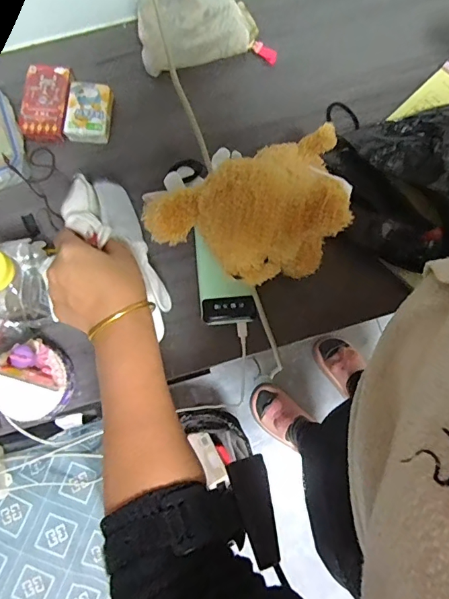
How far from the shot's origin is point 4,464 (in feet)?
2.572

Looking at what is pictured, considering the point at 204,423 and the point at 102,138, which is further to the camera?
the point at 204,423

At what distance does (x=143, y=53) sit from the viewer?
618 mm

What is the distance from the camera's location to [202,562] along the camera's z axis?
0.263 meters

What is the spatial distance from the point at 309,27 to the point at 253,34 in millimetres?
80

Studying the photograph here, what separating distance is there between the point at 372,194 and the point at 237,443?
74.6 centimetres

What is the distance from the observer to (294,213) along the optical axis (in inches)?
15.11

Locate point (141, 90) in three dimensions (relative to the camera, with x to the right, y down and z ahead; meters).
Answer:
(-0.119, -0.299, 0.629)

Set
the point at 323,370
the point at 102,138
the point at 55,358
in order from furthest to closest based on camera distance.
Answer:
the point at 323,370
the point at 102,138
the point at 55,358

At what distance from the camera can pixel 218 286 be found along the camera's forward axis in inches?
21.26

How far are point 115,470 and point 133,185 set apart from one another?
405mm

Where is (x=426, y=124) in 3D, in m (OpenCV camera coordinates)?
(0.260, -0.225, 0.565)

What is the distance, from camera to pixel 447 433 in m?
0.188

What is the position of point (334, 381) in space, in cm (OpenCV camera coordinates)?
(32.7, 24.3, 130.8)

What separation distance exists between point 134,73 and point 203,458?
0.898 metres

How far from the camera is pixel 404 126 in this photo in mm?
572

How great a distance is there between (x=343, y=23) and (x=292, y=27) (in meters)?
0.073

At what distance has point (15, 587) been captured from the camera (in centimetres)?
74.9

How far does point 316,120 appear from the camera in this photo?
63.2 cm

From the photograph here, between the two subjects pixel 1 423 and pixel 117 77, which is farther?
pixel 117 77

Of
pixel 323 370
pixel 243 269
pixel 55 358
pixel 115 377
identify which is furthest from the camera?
pixel 323 370

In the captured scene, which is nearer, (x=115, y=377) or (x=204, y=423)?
(x=115, y=377)

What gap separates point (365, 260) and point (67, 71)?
48.1cm
